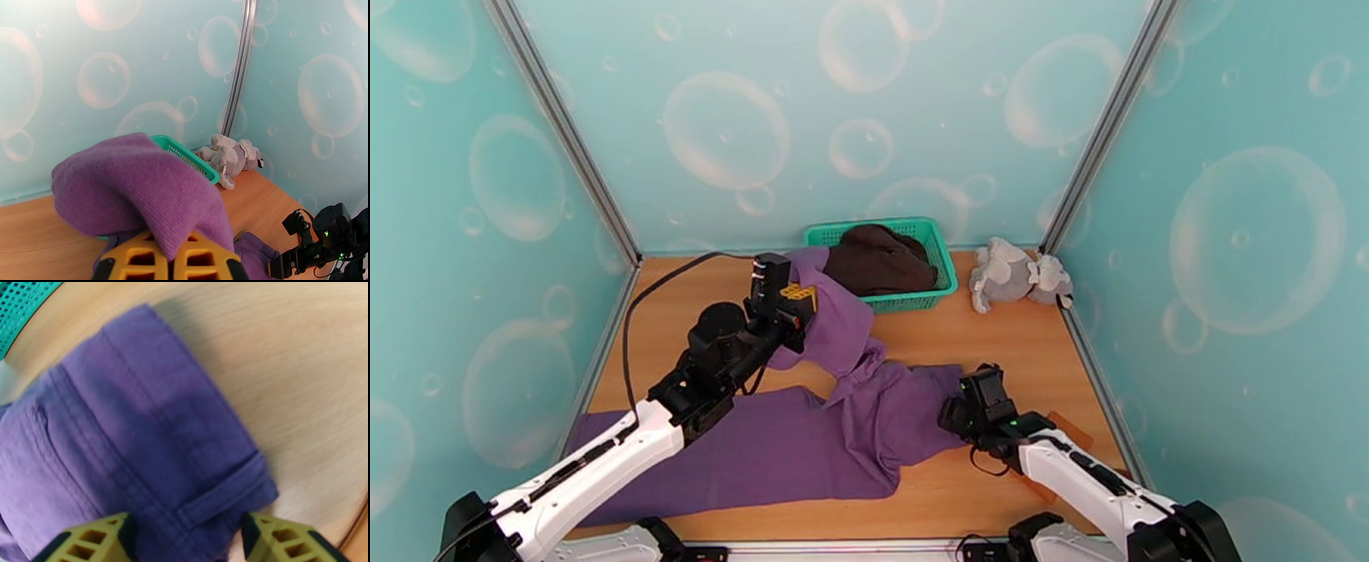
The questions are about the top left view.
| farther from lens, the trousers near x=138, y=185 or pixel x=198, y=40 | pixel x=198, y=40 |
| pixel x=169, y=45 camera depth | 21.0 in |
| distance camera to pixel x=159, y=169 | 3.2 in |
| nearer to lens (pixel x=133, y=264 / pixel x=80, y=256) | pixel x=133, y=264 |
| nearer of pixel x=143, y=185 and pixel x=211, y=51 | pixel x=143, y=185 |
